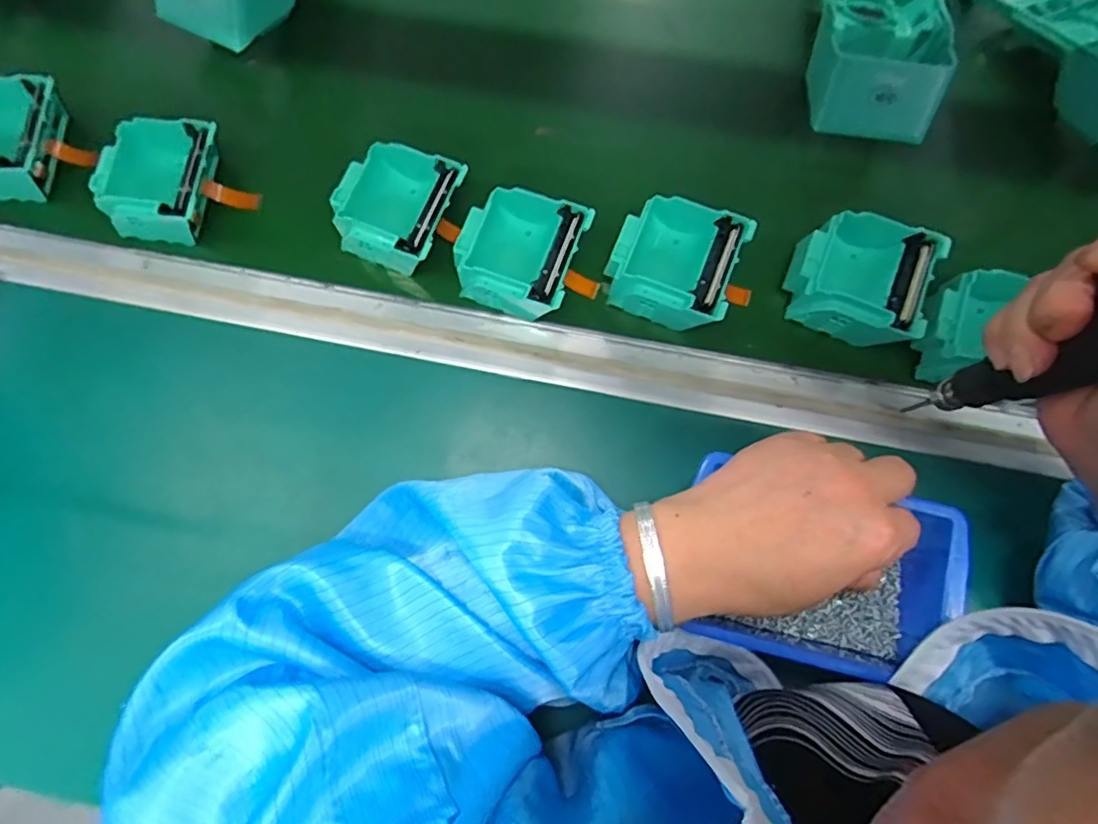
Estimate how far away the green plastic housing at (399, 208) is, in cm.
39.2
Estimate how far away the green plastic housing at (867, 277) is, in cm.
37.8
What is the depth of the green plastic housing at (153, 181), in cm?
39.8
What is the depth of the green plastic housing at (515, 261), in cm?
38.1
